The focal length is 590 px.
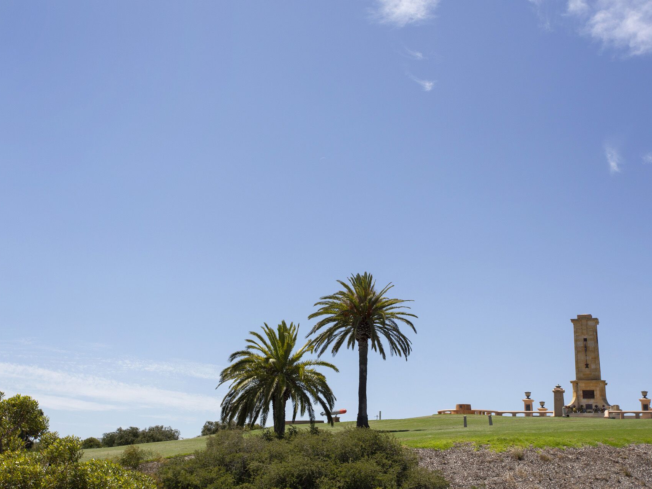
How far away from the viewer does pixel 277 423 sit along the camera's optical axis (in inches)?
1374

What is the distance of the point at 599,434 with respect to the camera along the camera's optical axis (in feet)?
103

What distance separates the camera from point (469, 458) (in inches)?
1092

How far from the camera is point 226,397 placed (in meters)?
35.8

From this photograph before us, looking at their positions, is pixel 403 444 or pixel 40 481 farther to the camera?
pixel 403 444

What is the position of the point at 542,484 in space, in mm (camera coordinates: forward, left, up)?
(24793, -9111, -10120)

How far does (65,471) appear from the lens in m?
14.1

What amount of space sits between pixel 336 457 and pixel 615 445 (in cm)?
1412

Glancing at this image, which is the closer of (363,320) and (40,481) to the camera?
(40,481)

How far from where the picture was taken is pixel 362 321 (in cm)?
4288

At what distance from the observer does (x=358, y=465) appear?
23.6m

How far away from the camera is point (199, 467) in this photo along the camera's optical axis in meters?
26.5

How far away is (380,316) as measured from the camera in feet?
140

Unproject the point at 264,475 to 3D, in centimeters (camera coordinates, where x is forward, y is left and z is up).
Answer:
(2449, 257, -959)

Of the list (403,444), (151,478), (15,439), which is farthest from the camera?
(403,444)

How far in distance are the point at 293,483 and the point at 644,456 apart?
16.4m

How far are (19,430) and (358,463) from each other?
12743 millimetres

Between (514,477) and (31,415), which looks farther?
(514,477)

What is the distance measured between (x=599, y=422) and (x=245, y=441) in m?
27.0

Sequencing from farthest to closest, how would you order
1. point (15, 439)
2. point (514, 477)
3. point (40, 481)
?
1. point (514, 477)
2. point (15, 439)
3. point (40, 481)

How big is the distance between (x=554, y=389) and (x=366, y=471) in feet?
137

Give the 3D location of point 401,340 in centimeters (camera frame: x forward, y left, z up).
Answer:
(4344, -557, -708)

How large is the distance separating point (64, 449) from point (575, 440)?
24.8 m
